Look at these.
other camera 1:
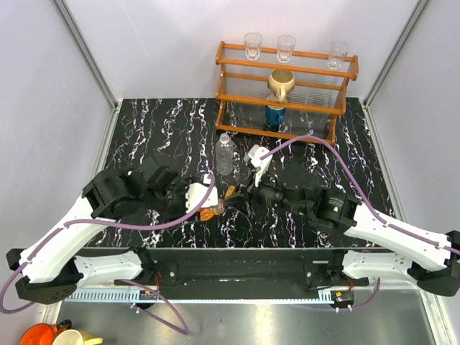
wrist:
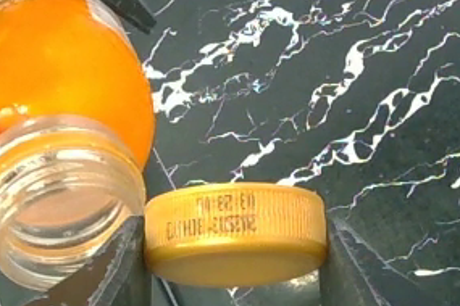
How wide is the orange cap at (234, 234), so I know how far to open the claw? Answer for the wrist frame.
1.5 inches

